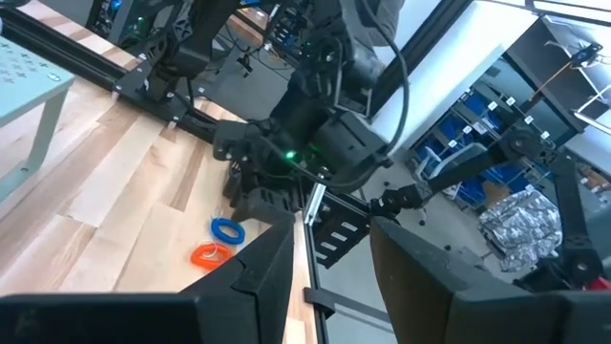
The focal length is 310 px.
which of the surface at <527, 94> and the surface at <35, 199> does the camera see from farther away The surface at <527, 94> is deeper.
the camera and the surface at <399, 247> more than 0.2 meters apart? Reply YES or NO. NO
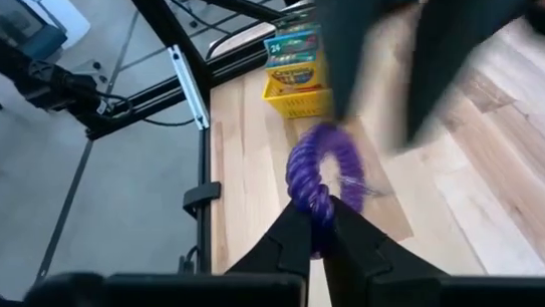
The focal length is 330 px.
the camera and the surface at <351, 4> more than 0.041 meters apart? Reply YES or NO. YES
